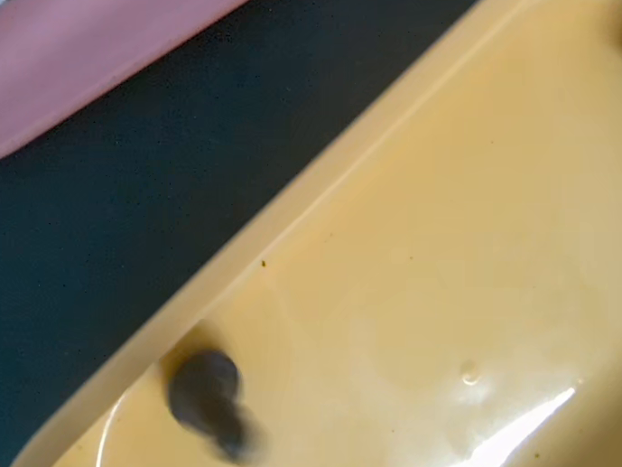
### Depth reading at pixel (x=224, y=339)? (in centimeters) Digits only.
17.1

### What is the direct line distance between pixel (x=224, y=339) and pixel (x=617, y=33)? (in centimeters) Digits only.
13.8

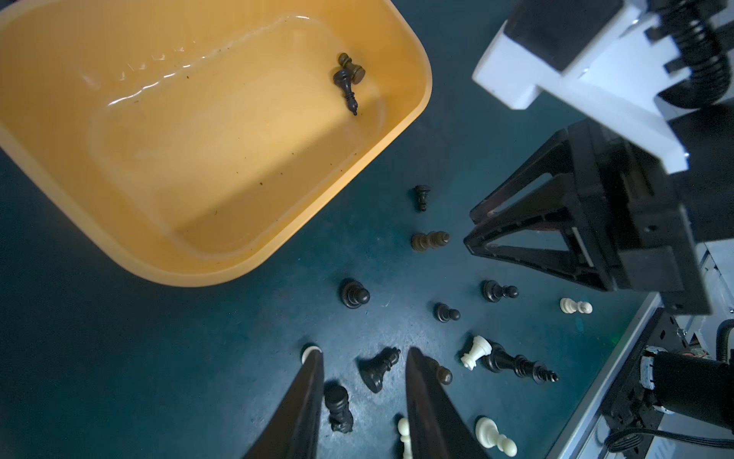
### Depth reading at pixel (x=411, y=308)? (in centimeters) Digits only.
23.3

### What is the direct line distance between pixel (x=178, y=175) and the storage box at (x=199, y=158)? (in centimeters) Digits only.
1.8

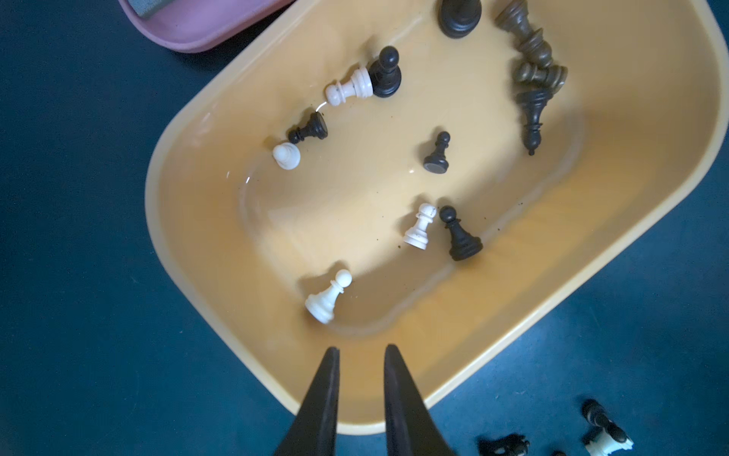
### Depth reading at the pink tray at (x=205, y=31)? (in centimeters) Digits only.
15.5

### What is the direct line distance between the pink tray at (x=205, y=31) and pixel (x=466, y=207)? (in centimeters) Digits only.
19.3

